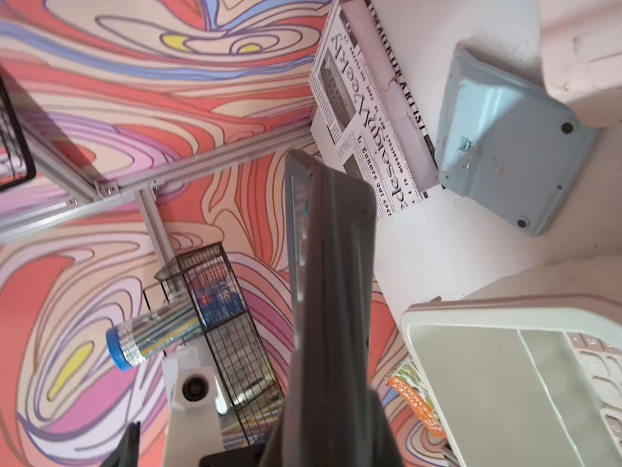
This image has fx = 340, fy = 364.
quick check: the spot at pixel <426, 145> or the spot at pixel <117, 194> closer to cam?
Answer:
That's the spot at pixel <426, 145>.
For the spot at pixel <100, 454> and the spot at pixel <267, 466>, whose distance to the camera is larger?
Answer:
The spot at pixel <100, 454> lies farther out.
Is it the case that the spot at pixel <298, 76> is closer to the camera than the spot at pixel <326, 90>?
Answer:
No.
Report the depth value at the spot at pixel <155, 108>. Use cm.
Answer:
About 56.2 cm.
